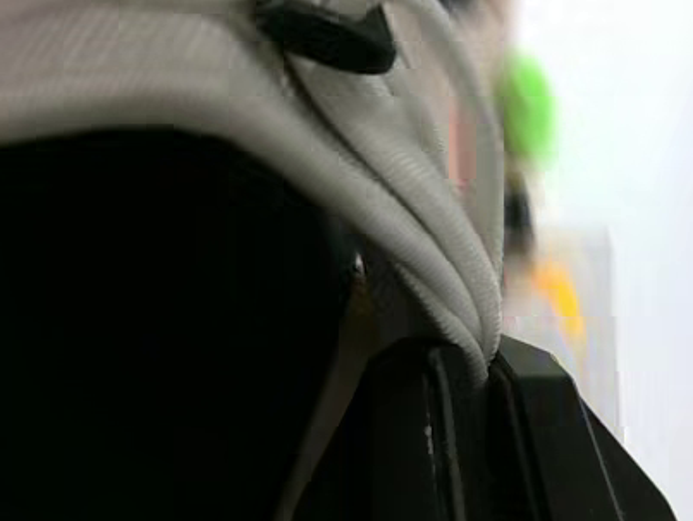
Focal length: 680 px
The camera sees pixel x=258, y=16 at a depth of 6.6 centimeters.
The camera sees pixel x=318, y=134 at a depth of 6.8 centimeters.
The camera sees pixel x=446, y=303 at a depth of 7.5 centimeters.
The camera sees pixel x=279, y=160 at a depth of 6.7 centimeters.
